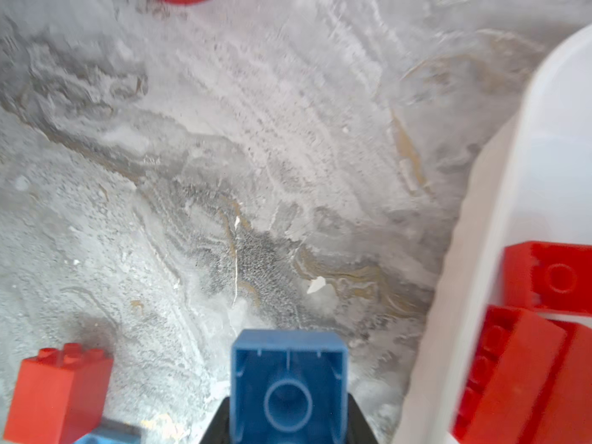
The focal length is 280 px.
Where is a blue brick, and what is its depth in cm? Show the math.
Position in the image: (290, 366)
Opposite edges: (230, 419), (346, 421)
Span in the image = sqrt((346 - 230)^2 + (421 - 419)^2) = 116 px
Physical span: about 3.1 cm
Distance from the camera = focal length * physical span / span in the image = 280 * 3.1 / 116 = 7.5 cm
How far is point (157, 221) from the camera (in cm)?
18.7
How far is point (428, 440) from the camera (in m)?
0.098
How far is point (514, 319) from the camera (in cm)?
13.2
